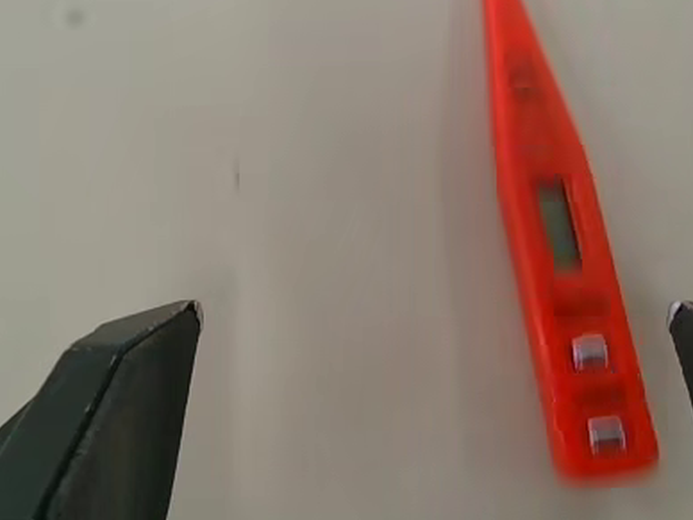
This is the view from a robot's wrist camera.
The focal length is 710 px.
- lens-to-point at (529, 240) distance: 5.0 inches.
- the point at (388, 336) camera distance: 5.1 inches.
- camera depth of the point at (506, 356): 5.0 inches.
- the point at (567, 261) distance from the point at (529, 240): 0.3 inches.
